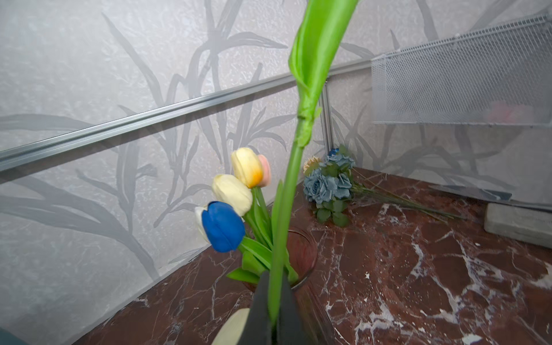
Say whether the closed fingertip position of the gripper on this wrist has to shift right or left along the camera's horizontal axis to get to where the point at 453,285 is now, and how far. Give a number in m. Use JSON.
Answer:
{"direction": "right", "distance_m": 0.332}

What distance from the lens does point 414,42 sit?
563 millimetres

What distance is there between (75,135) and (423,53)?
0.841 metres

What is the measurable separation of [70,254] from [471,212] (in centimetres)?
97.3

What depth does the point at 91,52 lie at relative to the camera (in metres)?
0.408

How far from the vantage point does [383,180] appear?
689 millimetres

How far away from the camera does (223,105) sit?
0.607 metres

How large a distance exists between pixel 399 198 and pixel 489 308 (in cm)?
30.4

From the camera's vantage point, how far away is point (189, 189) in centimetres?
58.8

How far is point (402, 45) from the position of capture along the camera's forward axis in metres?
0.589

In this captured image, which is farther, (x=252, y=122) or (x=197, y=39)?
(x=252, y=122)

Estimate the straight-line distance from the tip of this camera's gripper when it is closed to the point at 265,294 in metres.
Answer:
0.020

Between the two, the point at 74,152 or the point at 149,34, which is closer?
the point at 74,152

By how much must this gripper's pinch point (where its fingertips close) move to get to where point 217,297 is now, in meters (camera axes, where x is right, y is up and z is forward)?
(-0.135, -0.226, 0.357)

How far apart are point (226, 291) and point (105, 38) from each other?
594 mm

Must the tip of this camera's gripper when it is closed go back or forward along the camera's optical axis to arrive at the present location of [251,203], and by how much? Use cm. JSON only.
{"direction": "forward", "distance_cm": 10.5}

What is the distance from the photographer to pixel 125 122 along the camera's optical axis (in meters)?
0.429

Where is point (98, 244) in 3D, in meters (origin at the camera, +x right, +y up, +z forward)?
(-0.433, -0.167, 0.473)

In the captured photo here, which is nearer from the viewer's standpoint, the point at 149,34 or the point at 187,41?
the point at 149,34

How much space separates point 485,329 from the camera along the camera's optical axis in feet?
0.982

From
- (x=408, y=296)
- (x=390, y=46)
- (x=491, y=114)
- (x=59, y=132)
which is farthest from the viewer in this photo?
(x=390, y=46)

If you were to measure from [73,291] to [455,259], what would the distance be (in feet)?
2.821

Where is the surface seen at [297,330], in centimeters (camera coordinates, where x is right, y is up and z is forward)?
(0.7, -4.7, 6.1)

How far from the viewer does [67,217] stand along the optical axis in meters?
0.431

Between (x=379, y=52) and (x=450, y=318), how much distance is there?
0.681 meters

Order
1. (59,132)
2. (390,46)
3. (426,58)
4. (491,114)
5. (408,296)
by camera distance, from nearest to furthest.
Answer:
(408,296) < (59,132) < (491,114) < (426,58) < (390,46)

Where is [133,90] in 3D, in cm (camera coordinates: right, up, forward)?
(-33.9, 18.3, 46.4)
